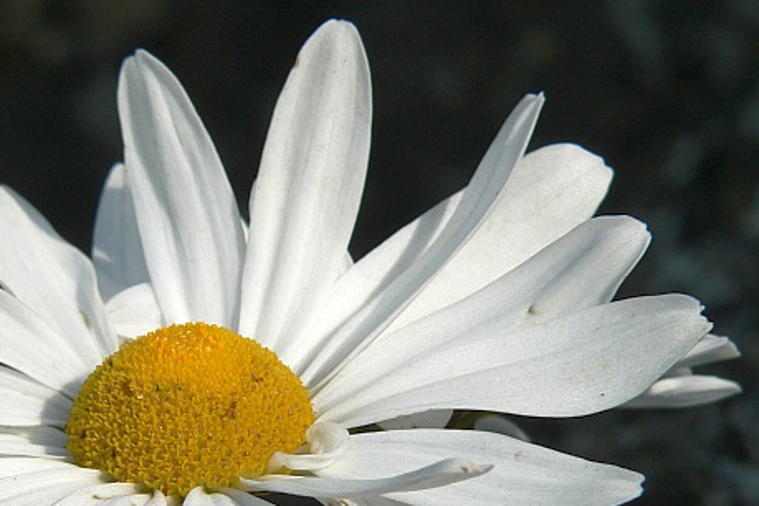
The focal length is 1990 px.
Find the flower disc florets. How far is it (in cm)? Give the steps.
Position in the image: (189, 409)
Edges: (66, 422), (308, 399)
Apparent size = √((308 − 66)² + (422 − 399)²) = 243 px
Physical size ≈ 1.6 cm
Distance from the camera = focal length × physical size / apparent size = 1990 × 1.6 / 243 = 13.1 cm
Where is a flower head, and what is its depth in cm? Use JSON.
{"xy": [227, 394], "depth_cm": 13.3}
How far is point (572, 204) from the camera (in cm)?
13.9
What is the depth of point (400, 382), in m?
0.133
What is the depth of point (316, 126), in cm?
14.4
